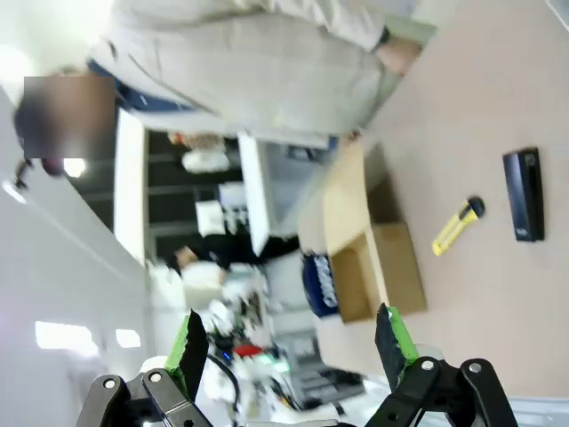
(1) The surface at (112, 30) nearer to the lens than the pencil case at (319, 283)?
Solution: Yep.
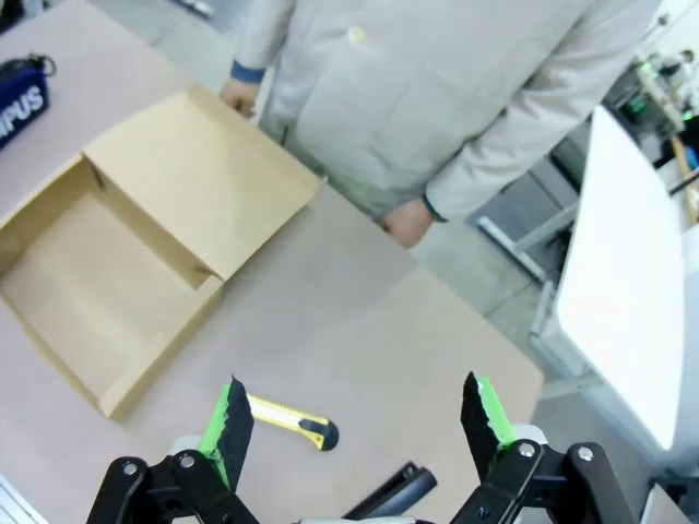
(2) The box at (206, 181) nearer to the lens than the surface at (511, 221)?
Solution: Yep.
